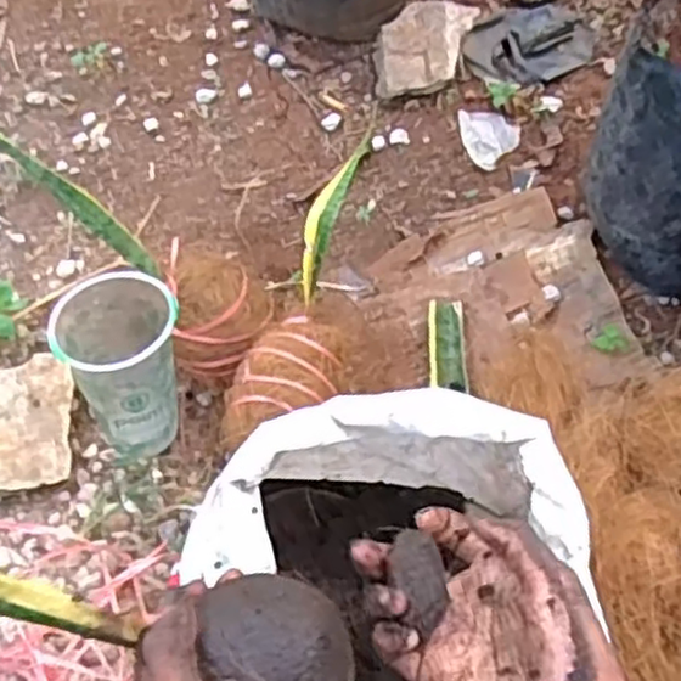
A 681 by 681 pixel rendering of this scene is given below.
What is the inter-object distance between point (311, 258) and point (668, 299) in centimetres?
31.9

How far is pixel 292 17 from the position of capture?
2.957 ft

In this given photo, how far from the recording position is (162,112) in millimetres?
902

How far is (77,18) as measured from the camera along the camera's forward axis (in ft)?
3.14

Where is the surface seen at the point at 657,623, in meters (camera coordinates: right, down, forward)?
(0.179, 0.160, 0.507)

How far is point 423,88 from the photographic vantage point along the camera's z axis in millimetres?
869

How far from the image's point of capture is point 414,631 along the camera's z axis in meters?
0.40

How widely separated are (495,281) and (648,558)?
312 mm

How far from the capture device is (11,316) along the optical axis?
0.76m

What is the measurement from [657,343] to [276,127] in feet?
1.40

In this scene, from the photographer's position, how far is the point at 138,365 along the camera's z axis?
2.096ft

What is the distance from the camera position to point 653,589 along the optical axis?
20.15 inches

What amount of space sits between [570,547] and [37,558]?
42.8 cm

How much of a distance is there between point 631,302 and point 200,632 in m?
0.54

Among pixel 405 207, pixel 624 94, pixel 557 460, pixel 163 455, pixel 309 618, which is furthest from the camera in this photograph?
pixel 405 207

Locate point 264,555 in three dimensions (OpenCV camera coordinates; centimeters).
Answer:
(-4.1, 11.5, 47.4)

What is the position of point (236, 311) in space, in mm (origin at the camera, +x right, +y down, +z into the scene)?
(-84, -24, 702)

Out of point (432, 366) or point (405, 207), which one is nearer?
point (432, 366)

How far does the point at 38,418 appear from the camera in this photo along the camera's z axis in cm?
72.5

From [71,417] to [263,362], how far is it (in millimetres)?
192

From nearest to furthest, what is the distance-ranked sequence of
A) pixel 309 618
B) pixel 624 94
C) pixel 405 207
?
pixel 309 618, pixel 624 94, pixel 405 207

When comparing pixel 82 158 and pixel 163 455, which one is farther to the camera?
pixel 82 158

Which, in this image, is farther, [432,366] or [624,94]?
[432,366]
